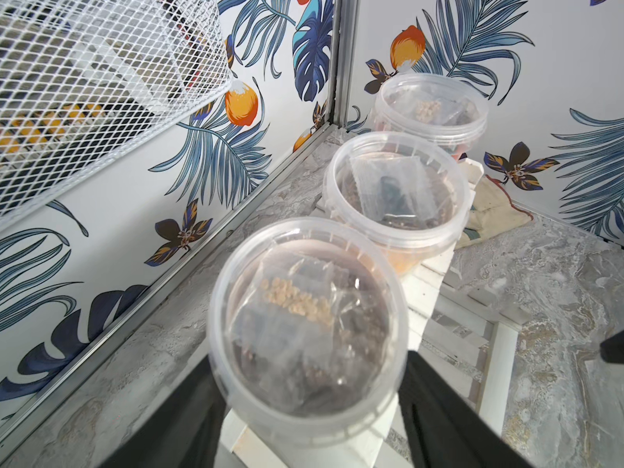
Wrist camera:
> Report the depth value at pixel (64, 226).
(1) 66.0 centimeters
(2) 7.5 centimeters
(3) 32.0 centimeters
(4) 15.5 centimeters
3
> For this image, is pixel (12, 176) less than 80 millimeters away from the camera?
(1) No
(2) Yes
1
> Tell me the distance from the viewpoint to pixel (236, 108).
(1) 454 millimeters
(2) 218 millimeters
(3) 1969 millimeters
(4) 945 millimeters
1
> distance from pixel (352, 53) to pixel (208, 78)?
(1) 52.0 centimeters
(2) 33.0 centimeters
1
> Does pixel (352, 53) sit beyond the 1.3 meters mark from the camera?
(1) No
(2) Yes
1
